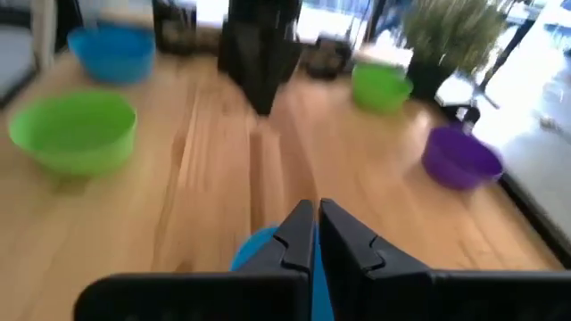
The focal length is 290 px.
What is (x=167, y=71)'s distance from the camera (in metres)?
0.51

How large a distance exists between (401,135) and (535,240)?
0.800 ft

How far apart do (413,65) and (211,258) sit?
1.740 feet

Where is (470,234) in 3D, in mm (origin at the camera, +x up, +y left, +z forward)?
(-100, -246, 392)

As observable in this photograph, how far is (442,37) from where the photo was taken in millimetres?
497

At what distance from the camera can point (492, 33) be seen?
487mm

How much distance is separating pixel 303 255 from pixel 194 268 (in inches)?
9.90

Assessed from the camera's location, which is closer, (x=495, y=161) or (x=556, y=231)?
(x=556, y=231)

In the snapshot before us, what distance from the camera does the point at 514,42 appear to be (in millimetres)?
2728

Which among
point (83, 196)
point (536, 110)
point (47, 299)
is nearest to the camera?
point (47, 299)

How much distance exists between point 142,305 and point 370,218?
364 millimetres

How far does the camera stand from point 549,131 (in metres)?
2.58

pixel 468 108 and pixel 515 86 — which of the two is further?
pixel 515 86

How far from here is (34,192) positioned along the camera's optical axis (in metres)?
0.30

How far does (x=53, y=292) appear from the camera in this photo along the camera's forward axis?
0.789ft

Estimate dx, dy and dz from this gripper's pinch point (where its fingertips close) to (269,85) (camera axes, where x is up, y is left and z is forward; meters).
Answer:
(0.084, 0.028, 0.139)

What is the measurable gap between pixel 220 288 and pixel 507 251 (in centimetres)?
47.1

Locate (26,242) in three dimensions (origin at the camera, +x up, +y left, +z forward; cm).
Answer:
(-7.5, 24.4, 26.3)

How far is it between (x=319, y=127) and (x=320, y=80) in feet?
0.54

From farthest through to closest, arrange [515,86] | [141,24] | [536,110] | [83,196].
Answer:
[515,86], [536,110], [141,24], [83,196]

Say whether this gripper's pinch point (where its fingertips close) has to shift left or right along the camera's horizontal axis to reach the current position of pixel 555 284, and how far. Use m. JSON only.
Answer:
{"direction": "right", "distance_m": 0.022}

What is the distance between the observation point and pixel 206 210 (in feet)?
1.08

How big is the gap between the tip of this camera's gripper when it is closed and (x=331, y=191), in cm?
28.5

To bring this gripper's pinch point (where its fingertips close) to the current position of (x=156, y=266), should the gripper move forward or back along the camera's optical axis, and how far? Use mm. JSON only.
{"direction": "forward", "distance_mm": 165}

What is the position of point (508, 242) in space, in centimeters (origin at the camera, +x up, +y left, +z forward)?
(-11.2, -30.1, 39.5)

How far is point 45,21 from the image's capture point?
1.466 feet

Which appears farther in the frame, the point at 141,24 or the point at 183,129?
the point at 141,24
